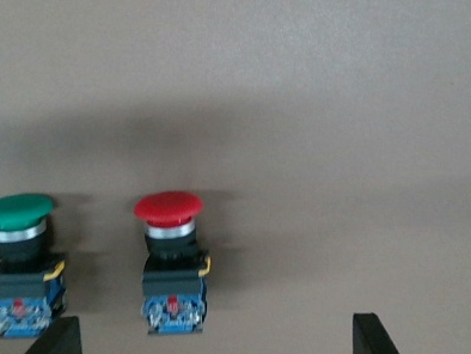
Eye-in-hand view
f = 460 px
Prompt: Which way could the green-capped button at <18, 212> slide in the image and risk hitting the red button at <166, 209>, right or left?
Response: Right

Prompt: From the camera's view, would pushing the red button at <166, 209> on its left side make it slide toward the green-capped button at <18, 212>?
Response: No

